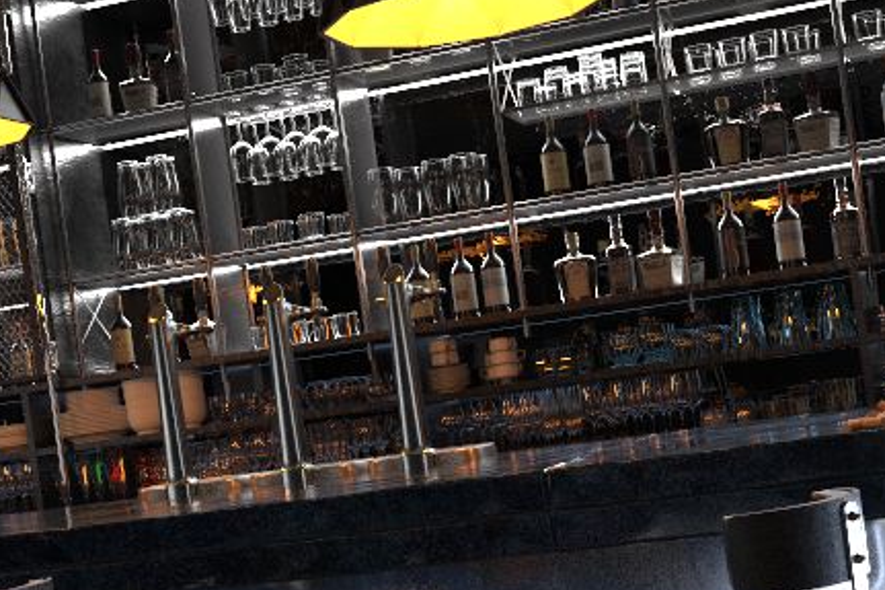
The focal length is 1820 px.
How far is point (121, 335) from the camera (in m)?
6.878
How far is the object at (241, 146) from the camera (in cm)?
660.4
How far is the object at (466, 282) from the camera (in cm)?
647.2
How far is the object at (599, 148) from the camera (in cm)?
628.1
